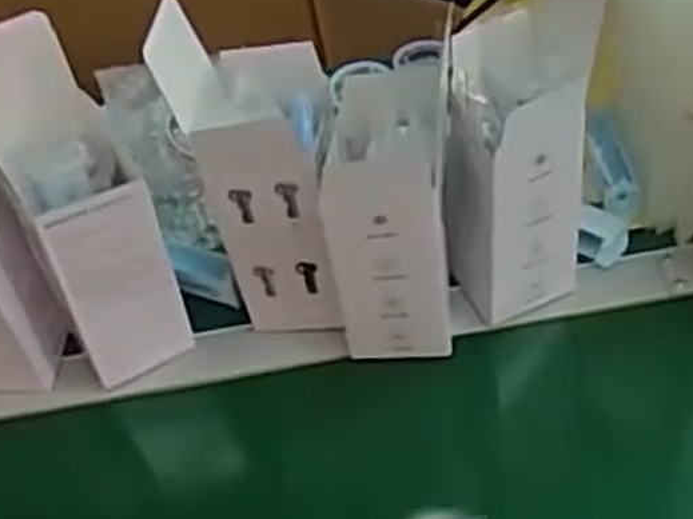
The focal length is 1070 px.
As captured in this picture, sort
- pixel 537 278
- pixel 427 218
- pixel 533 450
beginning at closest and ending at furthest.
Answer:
pixel 427 218
pixel 537 278
pixel 533 450

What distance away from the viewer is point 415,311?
2.306 feet

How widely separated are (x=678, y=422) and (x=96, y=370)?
47.7 centimetres

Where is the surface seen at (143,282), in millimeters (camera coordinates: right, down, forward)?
(-133, 15, 705)

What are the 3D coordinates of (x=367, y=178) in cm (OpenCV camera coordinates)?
(1.2, -4.7, 61.3)

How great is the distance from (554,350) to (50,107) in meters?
0.443

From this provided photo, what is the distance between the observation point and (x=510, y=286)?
0.725 m

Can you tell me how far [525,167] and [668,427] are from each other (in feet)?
1.168

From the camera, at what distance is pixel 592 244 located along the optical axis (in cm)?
76.0

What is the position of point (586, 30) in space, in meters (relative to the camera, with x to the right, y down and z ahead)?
(0.140, -0.134, 0.620)

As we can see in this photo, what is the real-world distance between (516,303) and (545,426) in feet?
0.670

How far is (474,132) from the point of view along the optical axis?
2.231 ft

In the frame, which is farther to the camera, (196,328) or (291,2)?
(291,2)

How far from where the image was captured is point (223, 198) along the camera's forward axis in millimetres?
678

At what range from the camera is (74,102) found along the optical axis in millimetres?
661

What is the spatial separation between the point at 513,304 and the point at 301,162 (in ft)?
0.608

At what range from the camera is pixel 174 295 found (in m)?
0.728

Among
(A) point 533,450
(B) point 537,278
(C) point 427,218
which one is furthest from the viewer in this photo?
(A) point 533,450

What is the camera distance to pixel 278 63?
0.677 metres

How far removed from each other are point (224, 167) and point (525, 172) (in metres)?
0.185

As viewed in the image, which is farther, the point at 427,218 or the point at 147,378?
the point at 147,378

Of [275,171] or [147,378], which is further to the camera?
[147,378]

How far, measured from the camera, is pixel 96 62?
3.010 ft
